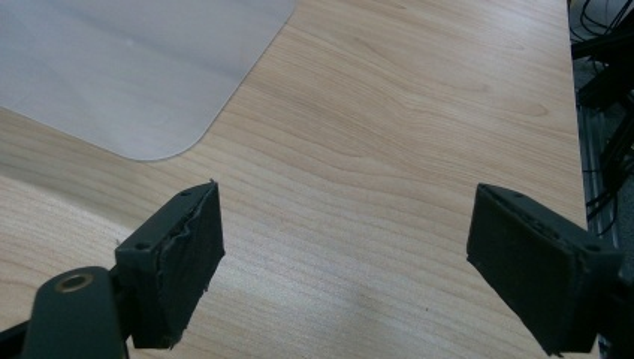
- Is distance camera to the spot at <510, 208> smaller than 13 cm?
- Yes.
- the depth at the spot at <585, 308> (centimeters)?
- About 6.5 cm.
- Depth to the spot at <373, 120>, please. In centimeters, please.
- About 19.4 cm.
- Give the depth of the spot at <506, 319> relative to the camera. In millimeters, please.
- About 148 mm.
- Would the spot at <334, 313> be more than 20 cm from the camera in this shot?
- No.
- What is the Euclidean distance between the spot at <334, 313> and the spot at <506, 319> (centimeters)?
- About 8.0 cm.
